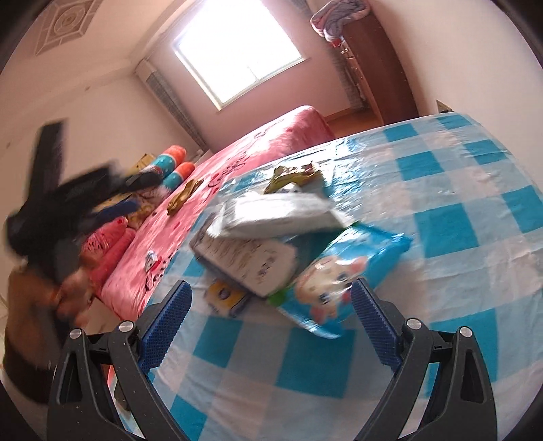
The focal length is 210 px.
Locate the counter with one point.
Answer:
(458,237)

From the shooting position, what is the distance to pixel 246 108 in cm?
252.3

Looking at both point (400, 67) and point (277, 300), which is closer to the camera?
point (277, 300)

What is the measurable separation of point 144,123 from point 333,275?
3.355m

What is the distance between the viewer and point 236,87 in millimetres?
2435

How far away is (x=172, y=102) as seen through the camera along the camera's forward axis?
2.477 meters

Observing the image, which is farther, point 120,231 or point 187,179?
point 187,179

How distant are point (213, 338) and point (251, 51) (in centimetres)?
295.7

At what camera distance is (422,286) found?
0.126 m

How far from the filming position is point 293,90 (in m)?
2.201

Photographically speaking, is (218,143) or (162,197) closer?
(162,197)

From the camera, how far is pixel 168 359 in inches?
7.92

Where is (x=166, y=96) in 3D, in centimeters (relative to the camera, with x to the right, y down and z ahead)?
(-160.4, -193.1, 241.0)

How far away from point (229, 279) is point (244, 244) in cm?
4.0

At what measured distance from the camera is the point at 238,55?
2054mm

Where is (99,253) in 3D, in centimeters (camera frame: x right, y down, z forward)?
(-144.1, 23.8, 127.2)

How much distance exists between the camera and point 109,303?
1028mm

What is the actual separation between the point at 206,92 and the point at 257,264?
3.103m
